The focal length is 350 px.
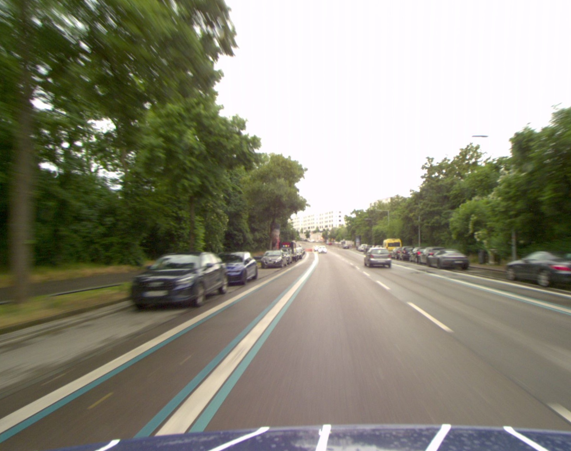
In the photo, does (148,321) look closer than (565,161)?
Yes

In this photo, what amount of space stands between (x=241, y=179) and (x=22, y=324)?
3749cm

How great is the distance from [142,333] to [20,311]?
11.5 ft

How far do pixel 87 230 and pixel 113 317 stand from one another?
51.1 ft

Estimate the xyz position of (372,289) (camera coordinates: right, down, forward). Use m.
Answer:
(3.26, 2.35, 12.54)

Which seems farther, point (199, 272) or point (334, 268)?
point (334, 268)

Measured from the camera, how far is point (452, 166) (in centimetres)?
4106

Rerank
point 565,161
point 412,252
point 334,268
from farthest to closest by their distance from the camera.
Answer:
point 412,252
point 334,268
point 565,161

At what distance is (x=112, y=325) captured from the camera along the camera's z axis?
8607 mm

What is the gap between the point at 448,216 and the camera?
34.4 meters

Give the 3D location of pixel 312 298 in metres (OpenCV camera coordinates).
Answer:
(0.91, 2.32, 10.96)

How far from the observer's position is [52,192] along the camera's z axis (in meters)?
15.9

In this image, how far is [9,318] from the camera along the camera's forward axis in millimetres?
8220

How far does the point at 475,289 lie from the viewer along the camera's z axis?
38.4 ft

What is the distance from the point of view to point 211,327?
773 centimetres

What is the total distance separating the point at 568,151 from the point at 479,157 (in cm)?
2644

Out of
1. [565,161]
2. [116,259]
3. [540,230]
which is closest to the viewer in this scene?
[565,161]

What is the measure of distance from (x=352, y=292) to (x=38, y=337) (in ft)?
28.0

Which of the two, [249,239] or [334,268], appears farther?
[249,239]

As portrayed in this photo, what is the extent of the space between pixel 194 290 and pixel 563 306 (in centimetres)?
1161

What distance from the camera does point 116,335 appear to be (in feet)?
24.6

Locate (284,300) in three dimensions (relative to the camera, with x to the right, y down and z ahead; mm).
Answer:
(25, 2346, 10883)

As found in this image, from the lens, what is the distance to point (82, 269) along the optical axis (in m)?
19.0
